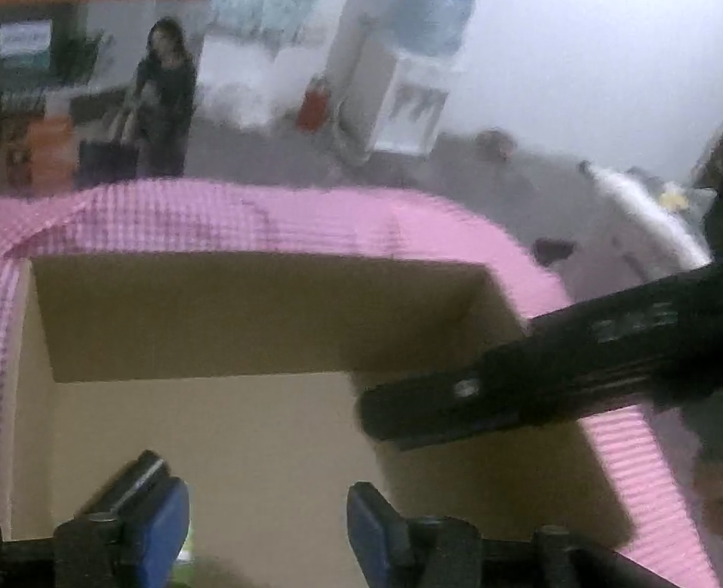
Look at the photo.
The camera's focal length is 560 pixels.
the surface at (39,268) distance from viewpoint: 28.7 cm
the surface at (423,84) distance to camera: 166.8 cm
which farther the surface at (383,127) or the surface at (112,84): The surface at (383,127)
the surface at (52,420) depth (from camera): 31.1 cm
farther item, the surface at (502,82) vs the surface at (7,89): The surface at (502,82)
3D dist the surface at (7,89) to the surface at (112,84): 20.7 cm
